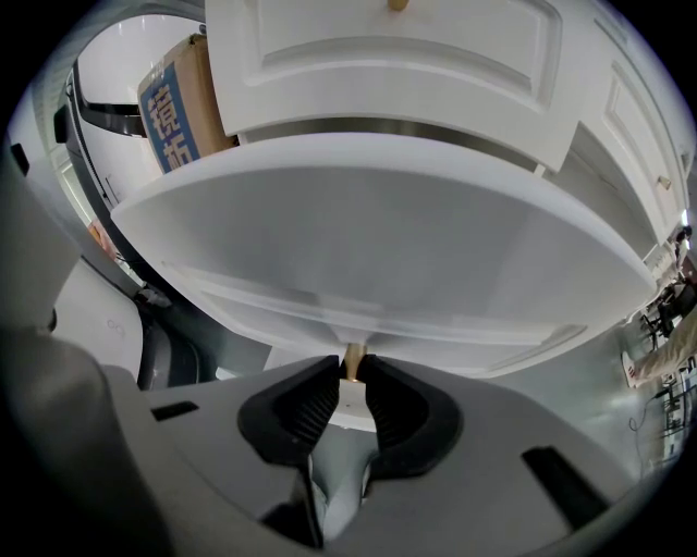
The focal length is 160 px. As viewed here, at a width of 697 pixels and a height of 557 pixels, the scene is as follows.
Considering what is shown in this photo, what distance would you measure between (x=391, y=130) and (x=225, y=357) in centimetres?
70.1

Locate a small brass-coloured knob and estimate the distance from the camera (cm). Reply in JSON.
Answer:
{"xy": [350, 360], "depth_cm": 10.7}

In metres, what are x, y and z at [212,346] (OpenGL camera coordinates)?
(-0.504, -0.251, -0.469)

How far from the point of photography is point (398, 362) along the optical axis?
0.094m

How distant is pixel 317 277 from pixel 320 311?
2.7cm

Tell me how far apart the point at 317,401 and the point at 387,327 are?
0.201 feet

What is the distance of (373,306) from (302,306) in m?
0.044

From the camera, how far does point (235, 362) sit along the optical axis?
1.441ft

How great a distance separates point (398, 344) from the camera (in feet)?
0.348

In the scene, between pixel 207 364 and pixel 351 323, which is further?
pixel 207 364

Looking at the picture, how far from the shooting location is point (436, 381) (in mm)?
69

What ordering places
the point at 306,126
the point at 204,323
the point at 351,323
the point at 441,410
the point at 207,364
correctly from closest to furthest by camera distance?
1. the point at 441,410
2. the point at 351,323
3. the point at 306,126
4. the point at 207,364
5. the point at 204,323

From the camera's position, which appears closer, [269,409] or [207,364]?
[269,409]

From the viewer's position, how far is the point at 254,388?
5.8 cm

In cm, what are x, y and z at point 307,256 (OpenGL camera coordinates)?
(-2.0, 1.0, -7.2)

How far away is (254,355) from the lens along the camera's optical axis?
44.8cm

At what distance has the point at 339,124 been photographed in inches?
4.93

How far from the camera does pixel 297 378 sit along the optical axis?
7.4 centimetres
